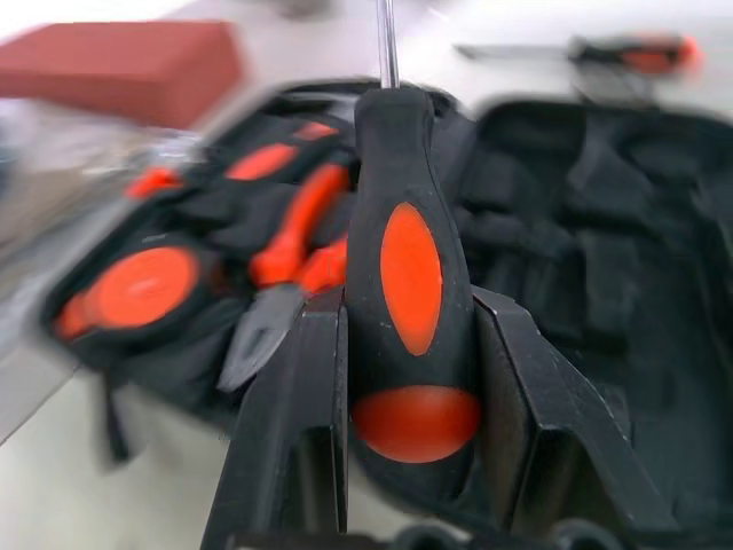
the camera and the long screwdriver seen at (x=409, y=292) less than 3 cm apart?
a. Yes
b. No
b
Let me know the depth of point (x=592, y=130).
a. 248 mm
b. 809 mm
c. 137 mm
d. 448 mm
a
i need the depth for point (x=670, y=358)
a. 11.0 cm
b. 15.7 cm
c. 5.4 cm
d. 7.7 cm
b
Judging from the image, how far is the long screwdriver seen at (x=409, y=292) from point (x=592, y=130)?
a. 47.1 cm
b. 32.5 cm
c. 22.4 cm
c
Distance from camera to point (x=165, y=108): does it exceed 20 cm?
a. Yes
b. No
a
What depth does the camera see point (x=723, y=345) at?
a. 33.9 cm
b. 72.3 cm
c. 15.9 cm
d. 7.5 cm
c
